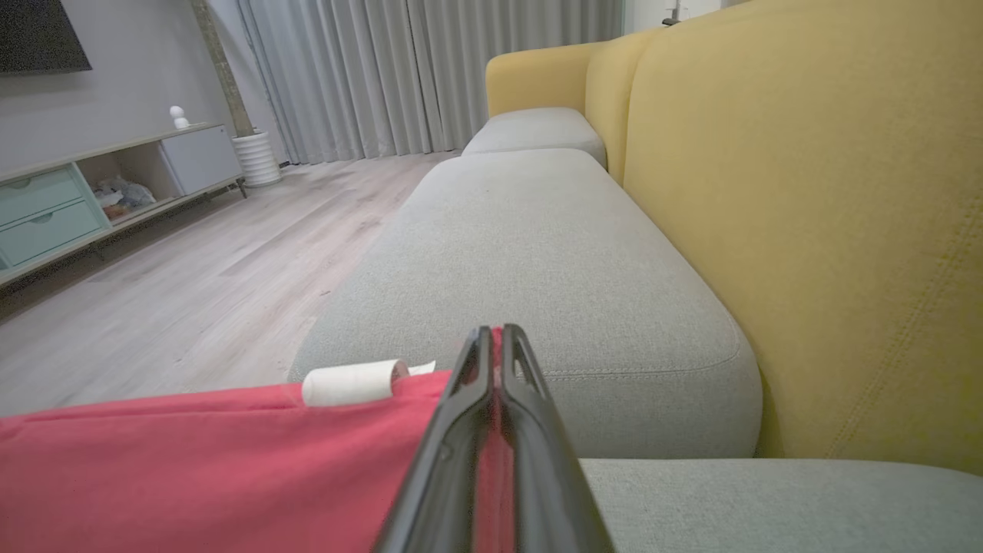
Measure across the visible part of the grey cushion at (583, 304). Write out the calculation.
Real span ≈ 57.5 cm
Endpoints: (372, 248), (749, 348)
Span in pixels = sqrt((749 - 372)^2 + (348 - 248)^2) = 390 px
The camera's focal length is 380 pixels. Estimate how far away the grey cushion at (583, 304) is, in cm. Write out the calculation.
Depth = focal length * real span / span in pixels = 380 * 57.5 / 390 = 56.0 cm
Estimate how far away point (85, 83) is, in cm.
187.5
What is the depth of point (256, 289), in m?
1.382
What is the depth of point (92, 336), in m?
1.218
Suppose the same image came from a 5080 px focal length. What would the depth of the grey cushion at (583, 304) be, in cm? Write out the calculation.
Depth = focal length * real span / span in pixels = 5080 * 57.5 / 390 = 749.0 cm
